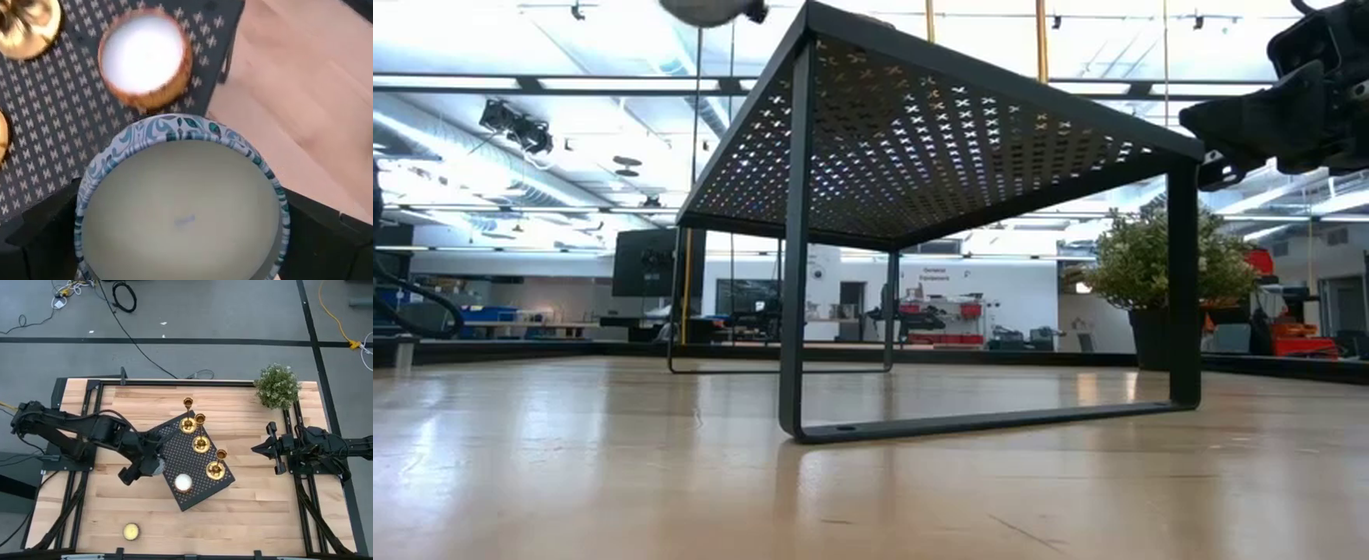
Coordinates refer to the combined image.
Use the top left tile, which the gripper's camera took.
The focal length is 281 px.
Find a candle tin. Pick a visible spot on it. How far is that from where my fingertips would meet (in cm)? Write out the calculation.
Where the fingertips would meet: pixel (174, 194), depth ≈ 11.0 cm
Candle tin: pixel (182, 216), depth ≈ 8.2 cm
Forward = object depth − fingertip depth = 8.2 − 11.0 = -2.8 cm
Right of the fingertips ≈ 0.0 cm
Down from the fingertips ≈ 0.2 cm
Total distance = √(forward² + right² + down²) = √((-2.8)² + 0.0² + 0.2²) = 2.8 cm
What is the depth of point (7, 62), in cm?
24.6
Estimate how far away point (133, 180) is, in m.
0.08
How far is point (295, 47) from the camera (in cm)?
32.7
